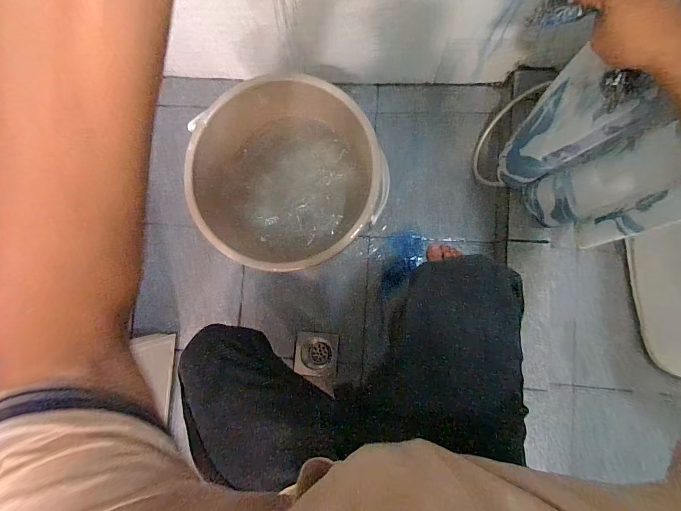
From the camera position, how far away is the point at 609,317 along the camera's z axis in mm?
738

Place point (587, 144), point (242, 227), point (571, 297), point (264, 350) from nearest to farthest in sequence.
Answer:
point (587, 144)
point (264, 350)
point (242, 227)
point (571, 297)

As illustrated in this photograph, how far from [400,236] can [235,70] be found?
530mm

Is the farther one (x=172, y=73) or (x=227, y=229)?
(x=172, y=73)

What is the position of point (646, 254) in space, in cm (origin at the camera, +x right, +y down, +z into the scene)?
(63.6, -0.2, 70.1)

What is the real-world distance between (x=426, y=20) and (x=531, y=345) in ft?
2.146

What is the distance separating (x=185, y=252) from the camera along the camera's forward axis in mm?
790

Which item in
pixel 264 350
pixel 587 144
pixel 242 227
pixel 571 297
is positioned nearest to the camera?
pixel 587 144

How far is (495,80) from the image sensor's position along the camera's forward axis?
733 mm

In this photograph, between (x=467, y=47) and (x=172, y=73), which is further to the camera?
(x=172, y=73)

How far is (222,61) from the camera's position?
73.7 cm

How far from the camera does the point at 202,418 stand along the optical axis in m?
0.502

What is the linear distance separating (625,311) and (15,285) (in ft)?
3.205

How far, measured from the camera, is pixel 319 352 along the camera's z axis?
785 millimetres

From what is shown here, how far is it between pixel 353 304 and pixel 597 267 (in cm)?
53.4

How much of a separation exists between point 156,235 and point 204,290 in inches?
6.48

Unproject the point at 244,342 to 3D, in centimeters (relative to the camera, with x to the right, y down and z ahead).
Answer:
(-16.0, 14.5, 56.0)

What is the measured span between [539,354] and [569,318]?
11.7 centimetres

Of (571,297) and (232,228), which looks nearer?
(232,228)

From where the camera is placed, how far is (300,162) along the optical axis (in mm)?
689

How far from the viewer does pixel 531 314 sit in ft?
2.282

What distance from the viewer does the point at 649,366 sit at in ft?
2.353

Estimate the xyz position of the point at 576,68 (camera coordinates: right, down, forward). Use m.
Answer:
(0.324, -0.257, 0.464)
